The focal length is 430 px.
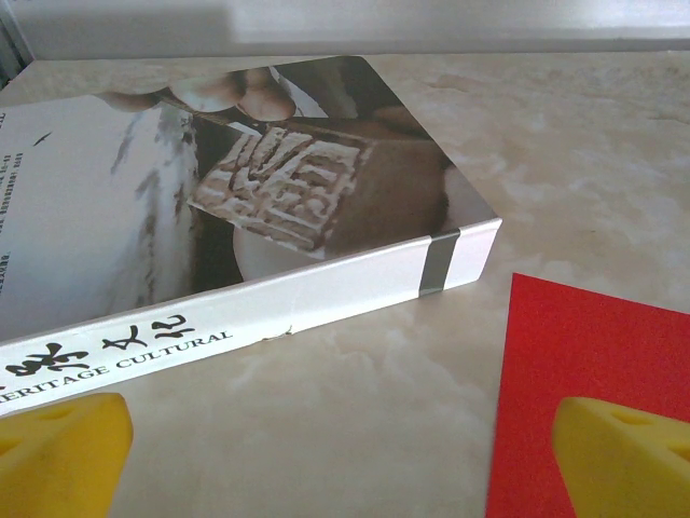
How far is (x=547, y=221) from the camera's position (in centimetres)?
23.2

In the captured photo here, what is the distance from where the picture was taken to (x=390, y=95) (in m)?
0.24

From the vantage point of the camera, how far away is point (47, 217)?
0.18 meters

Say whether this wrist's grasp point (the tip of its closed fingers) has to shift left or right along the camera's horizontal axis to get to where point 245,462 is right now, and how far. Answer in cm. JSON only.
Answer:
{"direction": "left", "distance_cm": 3.4}

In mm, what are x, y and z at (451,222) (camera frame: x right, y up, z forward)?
(46, 16, 172)

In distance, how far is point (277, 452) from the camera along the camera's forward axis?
0.499 feet

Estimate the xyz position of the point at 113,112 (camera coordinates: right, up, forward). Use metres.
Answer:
(-0.124, 0.083, 0.233)

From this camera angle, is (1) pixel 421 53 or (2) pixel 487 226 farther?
(1) pixel 421 53

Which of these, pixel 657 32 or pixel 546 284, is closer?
pixel 546 284

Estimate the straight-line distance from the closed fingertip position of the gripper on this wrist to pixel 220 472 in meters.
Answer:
0.08

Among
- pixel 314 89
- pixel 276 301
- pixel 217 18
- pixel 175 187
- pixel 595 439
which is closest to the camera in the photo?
pixel 595 439

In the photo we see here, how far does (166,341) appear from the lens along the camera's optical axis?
0.525 feet

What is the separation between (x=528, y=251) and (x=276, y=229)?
0.431 feet

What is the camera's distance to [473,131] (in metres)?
0.29

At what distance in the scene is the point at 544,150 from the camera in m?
0.28

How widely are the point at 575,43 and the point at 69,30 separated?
48.4 cm

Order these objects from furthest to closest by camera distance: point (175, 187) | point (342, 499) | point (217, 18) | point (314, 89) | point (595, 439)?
point (217, 18) > point (314, 89) > point (175, 187) > point (342, 499) > point (595, 439)

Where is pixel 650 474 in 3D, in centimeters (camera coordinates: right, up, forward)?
(5.0, -3.4, 6.7)

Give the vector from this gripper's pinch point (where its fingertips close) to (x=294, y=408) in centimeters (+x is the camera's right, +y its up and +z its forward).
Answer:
(-1.7, -2.2, 6.9)

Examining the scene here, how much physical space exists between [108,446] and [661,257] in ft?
0.82

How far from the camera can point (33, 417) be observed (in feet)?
0.26

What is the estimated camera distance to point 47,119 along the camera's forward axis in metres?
0.23

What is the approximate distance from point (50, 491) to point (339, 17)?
41.9 cm

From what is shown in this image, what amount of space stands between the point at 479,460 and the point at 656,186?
20.8 cm

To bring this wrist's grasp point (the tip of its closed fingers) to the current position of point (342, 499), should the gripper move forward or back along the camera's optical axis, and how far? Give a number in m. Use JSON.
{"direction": "forward", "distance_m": 0.048}

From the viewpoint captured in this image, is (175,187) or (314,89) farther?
(314,89)

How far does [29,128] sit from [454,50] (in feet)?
1.19
